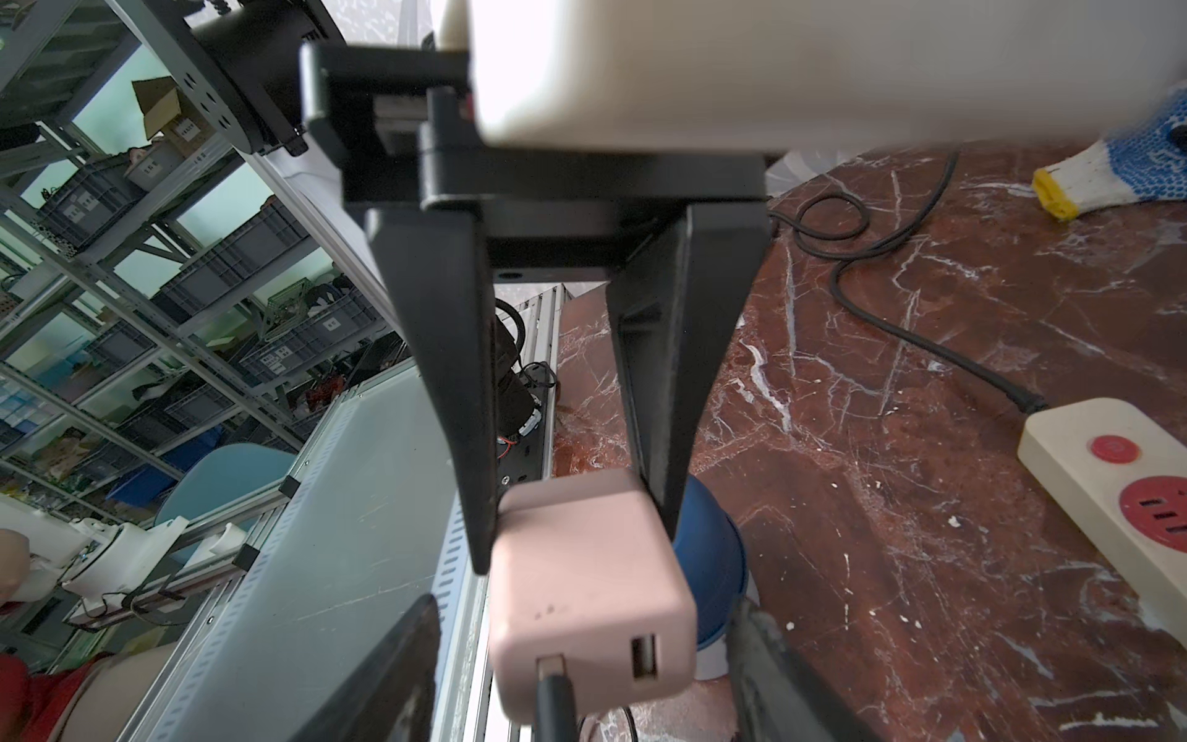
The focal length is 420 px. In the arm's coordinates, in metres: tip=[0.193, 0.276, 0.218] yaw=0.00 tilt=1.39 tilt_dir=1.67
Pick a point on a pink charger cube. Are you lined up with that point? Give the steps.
Pink charger cube: pixel (577, 578)
Spot straight below the gripper: (582, 611)
Offset right in the picture ~ 0.006 m
Offset up in the picture ~ -0.001 m
Picture right, in the arm's axes = (cos(yaw), sin(yaw)) = (cos(0.00), sin(0.00)) = (1.000, 0.000)
Picture up, in the arm's axes = (-sin(yaw), cos(yaw)) = (0.000, 1.000)
Move = offset right * picture right + offset up * picture up = 0.006 * (1.000, 0.000) + (-0.001) * (0.000, 1.000) = (0.006, -0.001) m
Target = tip + move = (0.193, 0.276) + (0.006, -0.001) = (0.199, 0.275) m
Length of the move = sqrt(0.006**2 + (-0.001)**2) = 0.006 m
Lined up (within 0.02 m)? 0.006 < 0.02, so yes
